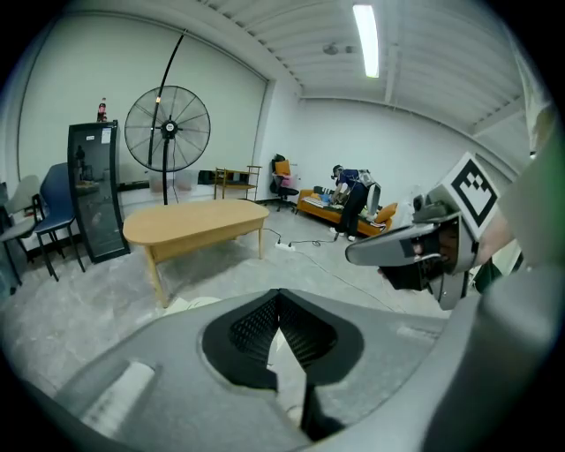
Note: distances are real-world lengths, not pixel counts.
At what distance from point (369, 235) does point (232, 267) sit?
6.853 ft

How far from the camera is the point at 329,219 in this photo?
2.27 metres

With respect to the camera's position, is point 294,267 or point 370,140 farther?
point 370,140

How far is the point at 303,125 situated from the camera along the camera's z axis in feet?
8.82

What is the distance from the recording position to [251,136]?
2193mm

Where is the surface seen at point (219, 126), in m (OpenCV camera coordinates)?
(-0.899, -1.490, 1.657)

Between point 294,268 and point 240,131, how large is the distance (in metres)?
2.31

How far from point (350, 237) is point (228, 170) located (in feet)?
6.91

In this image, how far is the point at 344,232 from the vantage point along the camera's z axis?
229.4 centimetres

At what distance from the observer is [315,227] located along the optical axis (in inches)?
89.77

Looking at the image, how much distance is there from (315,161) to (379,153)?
1351 mm

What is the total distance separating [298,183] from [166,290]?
3021 mm

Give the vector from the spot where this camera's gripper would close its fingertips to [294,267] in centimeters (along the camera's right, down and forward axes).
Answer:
(13.6, 33.9, 108.3)

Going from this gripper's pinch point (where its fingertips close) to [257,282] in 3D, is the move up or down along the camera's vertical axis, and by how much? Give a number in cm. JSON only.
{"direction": "down", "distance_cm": 37.9}

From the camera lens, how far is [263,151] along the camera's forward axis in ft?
7.71

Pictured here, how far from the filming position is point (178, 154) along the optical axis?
995mm

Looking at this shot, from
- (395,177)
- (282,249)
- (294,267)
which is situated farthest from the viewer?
(395,177)

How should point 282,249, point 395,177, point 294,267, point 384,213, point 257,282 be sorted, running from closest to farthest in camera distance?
point 257,282 → point 294,267 → point 282,249 → point 384,213 → point 395,177

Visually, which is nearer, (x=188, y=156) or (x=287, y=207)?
(x=188, y=156)

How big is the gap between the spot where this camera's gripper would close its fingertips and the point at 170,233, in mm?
645

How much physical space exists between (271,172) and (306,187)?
2.921 feet

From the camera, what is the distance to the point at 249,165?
2453mm

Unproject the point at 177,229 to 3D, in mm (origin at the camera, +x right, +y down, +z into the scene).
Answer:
(-491, 26, 554)

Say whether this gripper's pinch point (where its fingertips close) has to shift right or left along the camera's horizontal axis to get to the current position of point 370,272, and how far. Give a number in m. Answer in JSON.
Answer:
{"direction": "right", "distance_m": 1.029}

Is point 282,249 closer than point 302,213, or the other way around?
point 282,249

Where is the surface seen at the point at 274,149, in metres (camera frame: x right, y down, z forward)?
(-0.078, -1.570, 2.568)

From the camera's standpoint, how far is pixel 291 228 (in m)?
2.03
